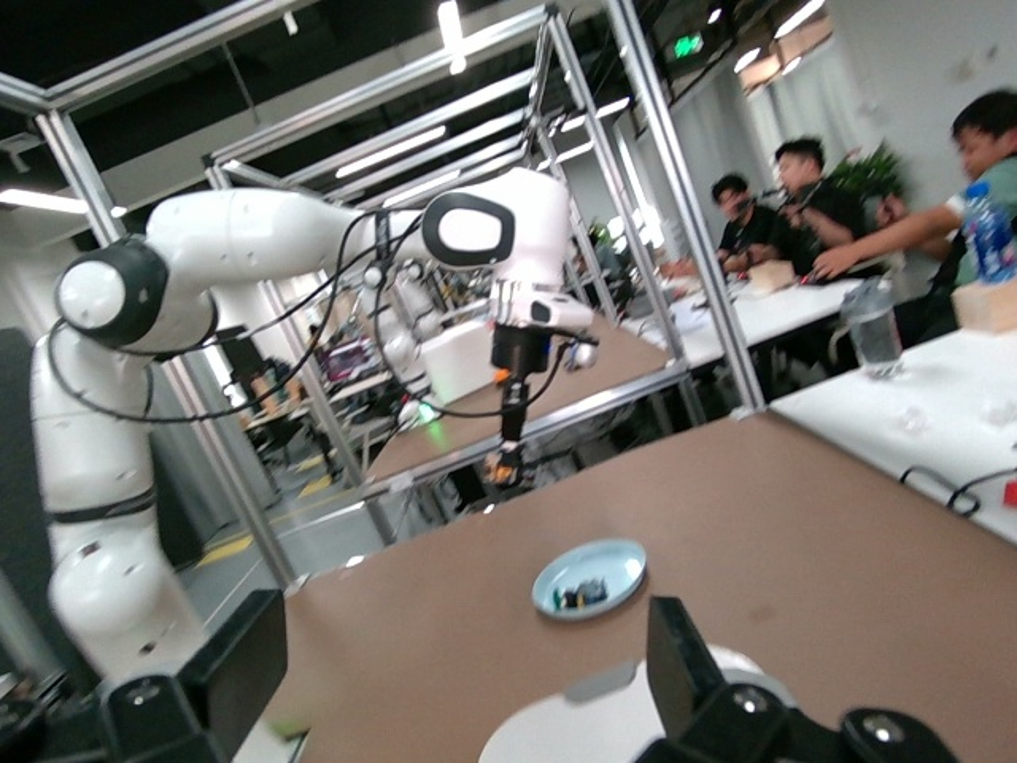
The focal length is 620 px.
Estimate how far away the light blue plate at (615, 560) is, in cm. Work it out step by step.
True size ≈ 18.7 cm
Opposite edges: (534, 605), (644, 555)
Apparent size = √((644 − 534)² + (605 − 555)²) = 121 px
Depth = focal length × true size ÷ apparent size = 620 × 18.7 ÷ 121 = 95.8 cm
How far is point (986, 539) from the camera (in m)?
0.725
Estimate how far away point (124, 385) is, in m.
0.694
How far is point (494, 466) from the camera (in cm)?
78.4
